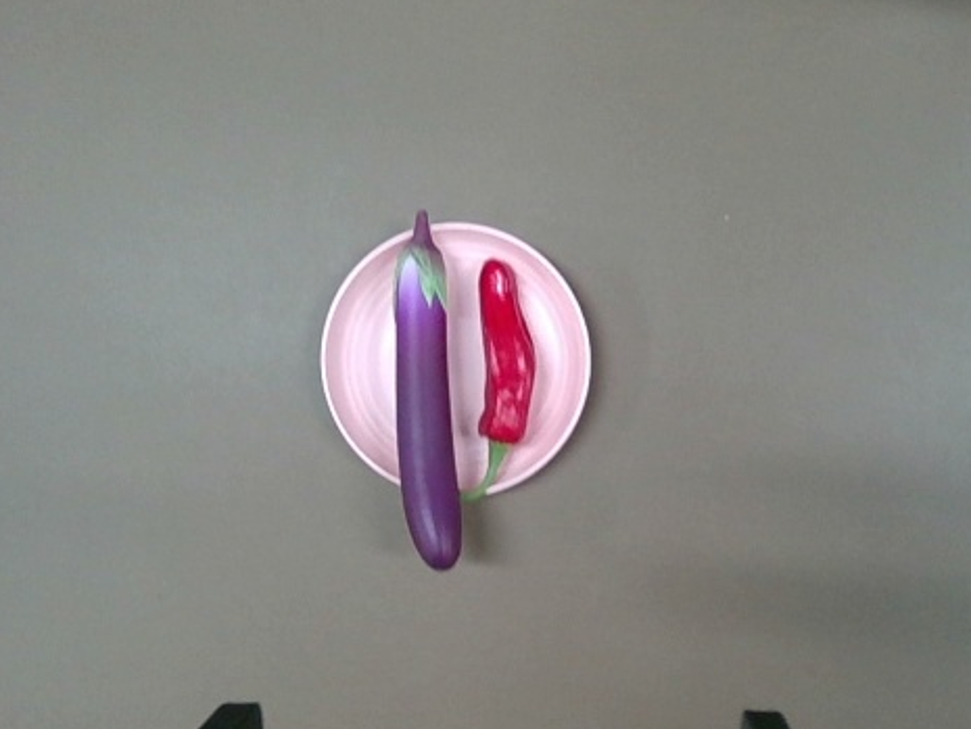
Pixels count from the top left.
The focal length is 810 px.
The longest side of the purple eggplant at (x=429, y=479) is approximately 240 millimetres.
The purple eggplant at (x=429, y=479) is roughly 35 millimetres across.
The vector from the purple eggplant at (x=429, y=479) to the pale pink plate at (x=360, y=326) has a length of 137 millimetres.
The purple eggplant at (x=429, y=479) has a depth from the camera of 561 millimetres.
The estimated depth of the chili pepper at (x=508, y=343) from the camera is 578 millimetres.
